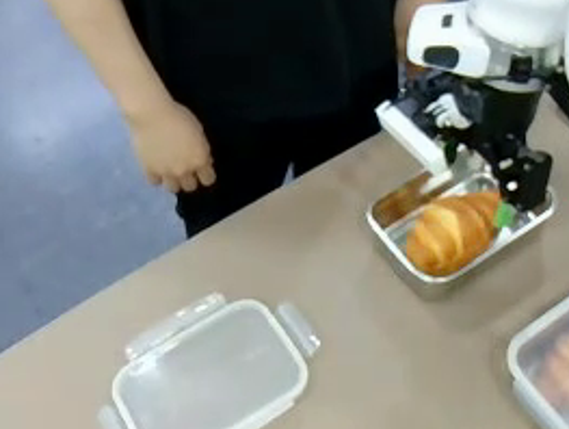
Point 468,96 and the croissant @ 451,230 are one hundred ninety-two millimetres apart.
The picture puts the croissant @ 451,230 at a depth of eight hundred one millimetres.
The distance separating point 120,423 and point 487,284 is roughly four hundred eleven millimetres.
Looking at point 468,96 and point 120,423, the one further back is point 120,423.
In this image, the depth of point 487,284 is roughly eight hundred fourteen millimetres.
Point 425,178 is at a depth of eight hundred fifty-two millimetres.
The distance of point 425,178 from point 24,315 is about one thousand three hundred ninety-seven millimetres.
